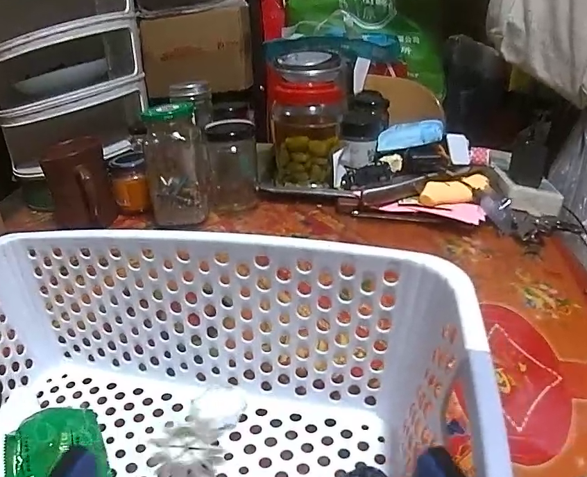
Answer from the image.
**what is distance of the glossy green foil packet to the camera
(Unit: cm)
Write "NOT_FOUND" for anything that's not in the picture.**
19.9

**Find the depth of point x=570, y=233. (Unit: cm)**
52.6

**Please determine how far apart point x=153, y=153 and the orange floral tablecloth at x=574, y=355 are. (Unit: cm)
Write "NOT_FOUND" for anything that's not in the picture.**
48.0

